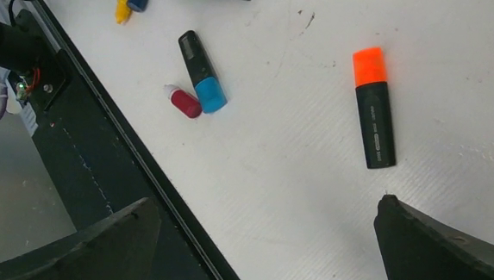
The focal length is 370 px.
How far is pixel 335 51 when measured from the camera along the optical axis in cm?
35.9

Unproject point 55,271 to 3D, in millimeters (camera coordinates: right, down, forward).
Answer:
(-41, 28, 80)

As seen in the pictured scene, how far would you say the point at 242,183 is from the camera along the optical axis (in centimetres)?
38.4

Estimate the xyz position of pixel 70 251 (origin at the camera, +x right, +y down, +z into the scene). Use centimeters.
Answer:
(-4.3, 2.7, 9.1)

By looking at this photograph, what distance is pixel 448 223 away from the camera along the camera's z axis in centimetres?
28.2

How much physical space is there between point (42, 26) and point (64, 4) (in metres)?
0.05

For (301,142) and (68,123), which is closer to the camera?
(301,142)

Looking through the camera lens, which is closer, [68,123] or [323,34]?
[323,34]

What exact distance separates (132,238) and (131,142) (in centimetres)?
37.9

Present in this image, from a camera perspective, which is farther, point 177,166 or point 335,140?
point 177,166

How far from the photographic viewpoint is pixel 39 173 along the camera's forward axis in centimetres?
56.4

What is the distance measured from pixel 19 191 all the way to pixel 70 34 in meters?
0.25

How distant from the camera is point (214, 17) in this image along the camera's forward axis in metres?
0.44

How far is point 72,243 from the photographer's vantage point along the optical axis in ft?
0.32

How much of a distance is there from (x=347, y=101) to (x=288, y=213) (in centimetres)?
11.9

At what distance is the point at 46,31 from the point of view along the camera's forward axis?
0.62m

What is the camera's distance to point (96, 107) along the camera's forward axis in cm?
52.4

